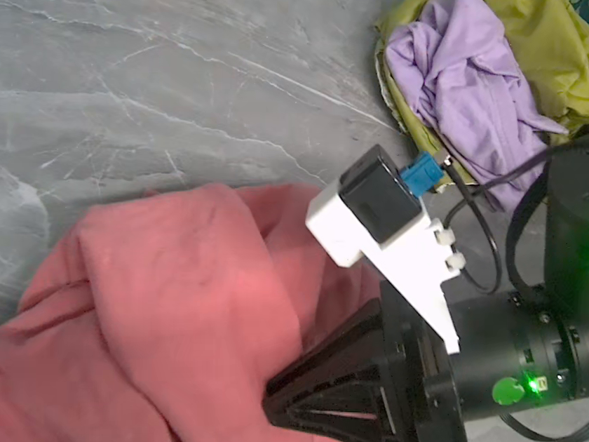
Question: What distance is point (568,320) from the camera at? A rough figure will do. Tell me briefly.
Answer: From the lens, point (568,320) is about 8 in away.

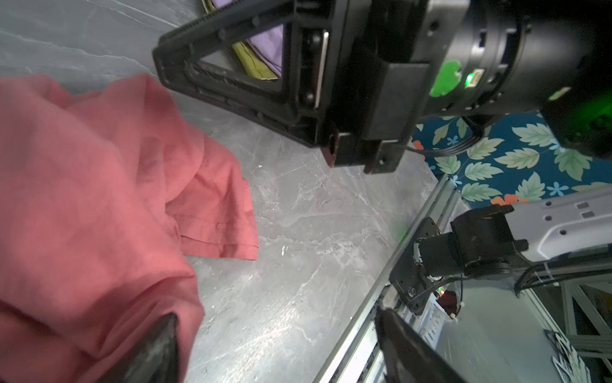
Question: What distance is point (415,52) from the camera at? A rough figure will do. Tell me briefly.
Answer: From the lens, point (415,52) is about 3 in away.

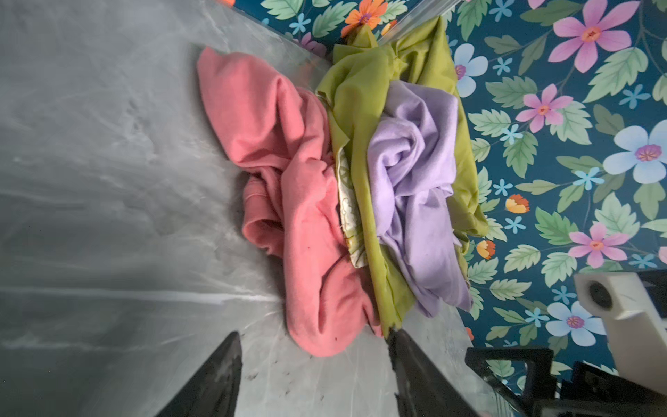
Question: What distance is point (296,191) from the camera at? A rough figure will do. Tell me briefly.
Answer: From the lens, point (296,191) is about 6 in away.

